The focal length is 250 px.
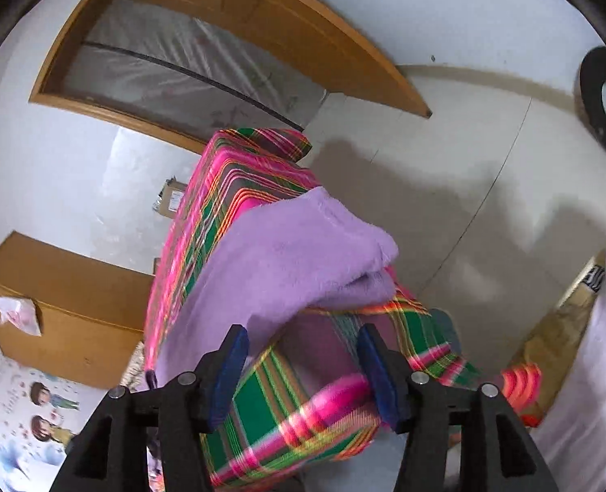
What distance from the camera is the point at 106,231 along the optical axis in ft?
4.292

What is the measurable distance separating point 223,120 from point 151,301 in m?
1.298

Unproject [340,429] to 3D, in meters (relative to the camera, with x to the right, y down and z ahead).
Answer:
(0.015, 0.073, 0.079)

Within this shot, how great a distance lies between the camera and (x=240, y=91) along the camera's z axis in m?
1.454

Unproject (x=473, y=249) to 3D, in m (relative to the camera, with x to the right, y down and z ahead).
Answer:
(0.507, 0.000, 0.620)

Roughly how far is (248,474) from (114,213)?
5.651 feet

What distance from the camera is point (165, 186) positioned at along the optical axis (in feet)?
4.135

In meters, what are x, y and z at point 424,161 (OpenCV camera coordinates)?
(0.464, -0.331, 0.841)

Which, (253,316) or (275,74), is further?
(275,74)

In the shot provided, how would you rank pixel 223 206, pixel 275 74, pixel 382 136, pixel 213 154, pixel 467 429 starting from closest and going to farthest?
1. pixel 467 429
2. pixel 223 206
3. pixel 213 154
4. pixel 382 136
5. pixel 275 74

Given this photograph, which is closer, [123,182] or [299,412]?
[299,412]

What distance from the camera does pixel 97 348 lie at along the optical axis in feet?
3.437

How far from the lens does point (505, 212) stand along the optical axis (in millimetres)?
554

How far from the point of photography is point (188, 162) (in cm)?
134.1

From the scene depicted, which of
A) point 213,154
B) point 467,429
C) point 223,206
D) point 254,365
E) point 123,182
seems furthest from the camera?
point 123,182

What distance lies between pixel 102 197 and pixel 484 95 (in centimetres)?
208.3

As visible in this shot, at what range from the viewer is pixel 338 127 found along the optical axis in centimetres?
138.2

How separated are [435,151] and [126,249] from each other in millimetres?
1888

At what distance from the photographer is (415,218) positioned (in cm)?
81.9

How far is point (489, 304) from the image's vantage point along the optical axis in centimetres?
53.1

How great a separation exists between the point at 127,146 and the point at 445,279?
5.544 ft

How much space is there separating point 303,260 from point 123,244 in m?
1.788

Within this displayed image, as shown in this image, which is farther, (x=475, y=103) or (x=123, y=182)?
(x=123, y=182)
